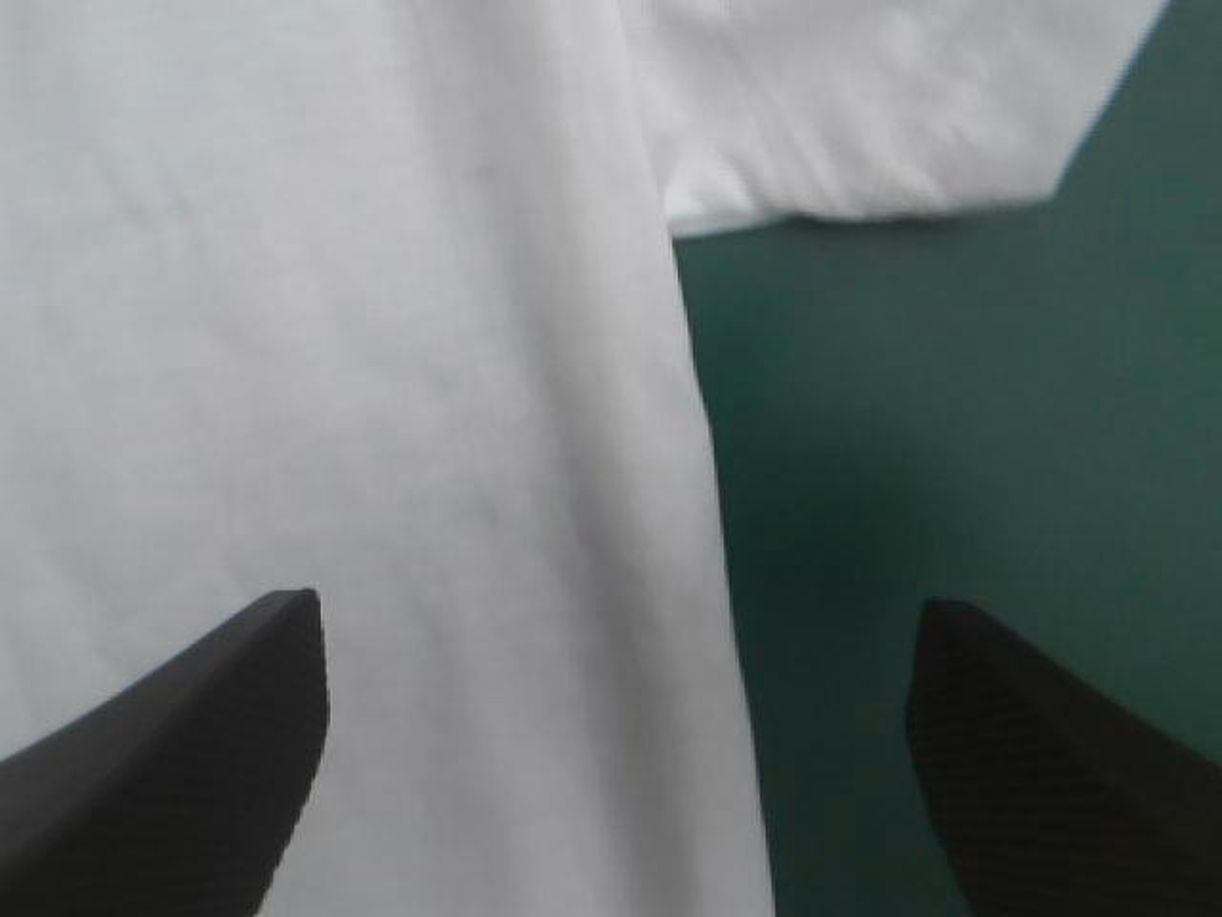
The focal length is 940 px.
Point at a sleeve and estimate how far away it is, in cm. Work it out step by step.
Position in the image: (879, 115)
Edges: (648, 118), (1095, 118)
Apparent span = 1095 - 648 = 447 px
Physical span ~ 7.4 cm
Depth = focal length * physical span / apparent span = 940 * 7.4 / 447 = 15.6 cm
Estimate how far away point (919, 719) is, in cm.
11.9
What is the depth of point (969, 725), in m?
0.105
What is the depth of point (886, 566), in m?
0.166
